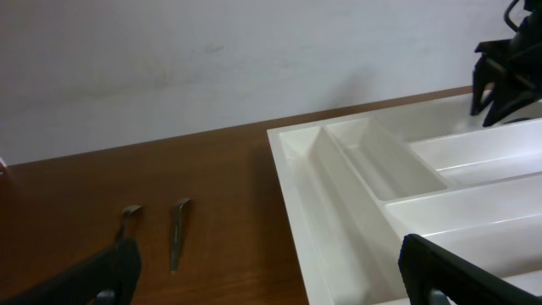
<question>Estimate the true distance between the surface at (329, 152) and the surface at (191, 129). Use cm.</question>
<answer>It comes to 32.2 centimetres.</answer>
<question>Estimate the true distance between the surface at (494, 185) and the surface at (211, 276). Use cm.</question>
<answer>It comes to 30.4 centimetres.</answer>
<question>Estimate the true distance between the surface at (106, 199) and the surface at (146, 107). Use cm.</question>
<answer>It comes to 21.4 centimetres.</answer>
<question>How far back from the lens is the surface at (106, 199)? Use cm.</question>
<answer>Maybe 43.2 centimetres.</answer>
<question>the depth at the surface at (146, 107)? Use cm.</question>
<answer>It's roughly 56.5 centimetres from the lens.</answer>
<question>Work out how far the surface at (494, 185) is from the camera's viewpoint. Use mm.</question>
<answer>277 millimetres or so.</answer>
